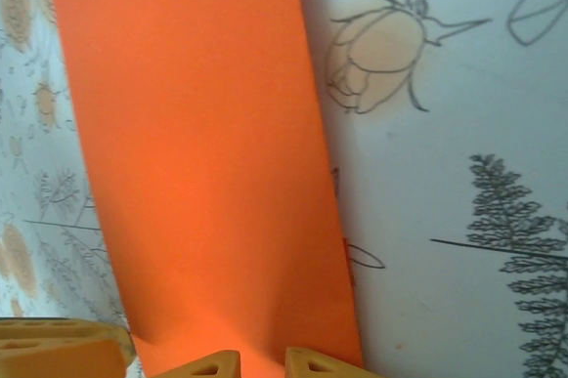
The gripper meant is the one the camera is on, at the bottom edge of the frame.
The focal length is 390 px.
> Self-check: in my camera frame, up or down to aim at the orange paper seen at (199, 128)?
up
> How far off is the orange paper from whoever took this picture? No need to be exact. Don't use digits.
ten centimetres
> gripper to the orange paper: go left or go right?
left
